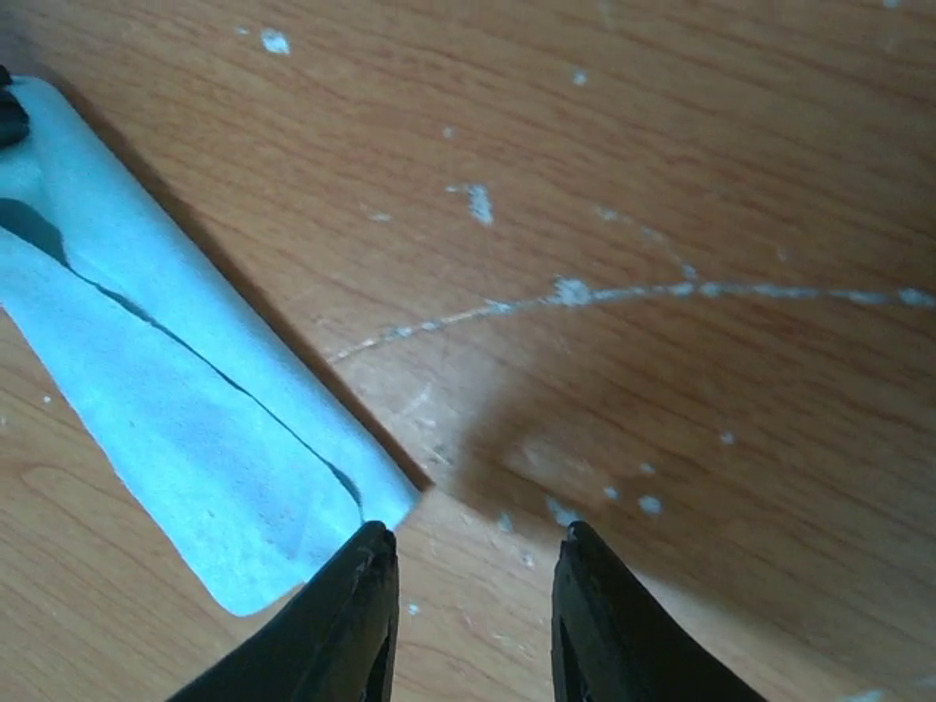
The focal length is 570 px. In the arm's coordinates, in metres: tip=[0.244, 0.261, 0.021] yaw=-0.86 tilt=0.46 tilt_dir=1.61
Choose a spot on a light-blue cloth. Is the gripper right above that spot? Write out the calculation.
Light-blue cloth: pixel (252, 467)
Where the gripper would land: (500, 509)
Offset right in the picture ≈ -0.057 m
Offset up in the picture ≈ 0.001 m
Picture right, in the arm's axes = (cos(yaw), sin(yaw)) = (cos(-0.86), sin(-0.86)) = (0.652, -0.758)
Picture up, in the arm's axes = (-sin(yaw), cos(yaw)) = (0.758, 0.652)
Move = offset right × picture right + offset up × picture up = -0.057 × (0.652, -0.758) + 0.001 × (0.758, 0.652) = (-0.036, 0.044) m
Goal = tip + move = (0.244, 0.261) + (-0.036, 0.044) = (0.208, 0.305) m
Length of the move = √((-0.036)² + 0.044²) = 0.057 m
Lined up (within 0.02 m)? 0.057 ≥ 0.02, so no
